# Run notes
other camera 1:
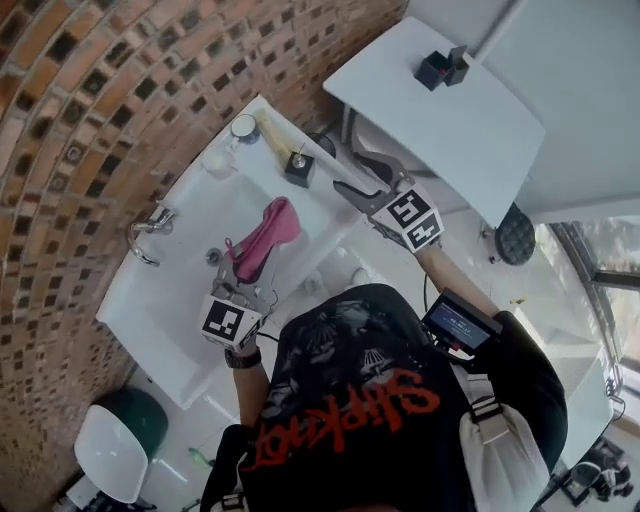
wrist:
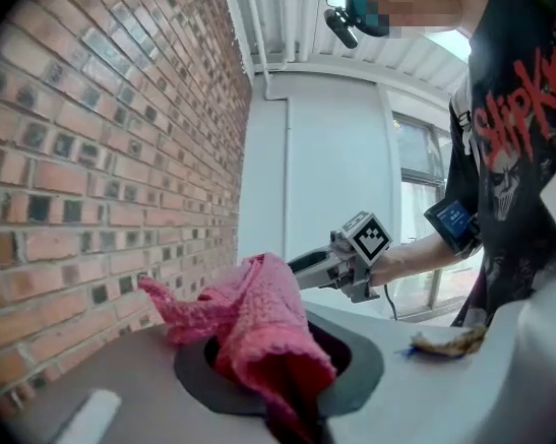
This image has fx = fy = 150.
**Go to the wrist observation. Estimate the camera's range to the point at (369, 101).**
It's about 1143 mm away.

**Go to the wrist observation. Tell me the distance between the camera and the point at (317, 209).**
The camera is 1170 mm from the point at (317, 209).

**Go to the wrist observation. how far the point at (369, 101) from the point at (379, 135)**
Somewhere around 418 mm.

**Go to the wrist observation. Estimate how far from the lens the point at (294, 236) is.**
I'd say 1180 mm.

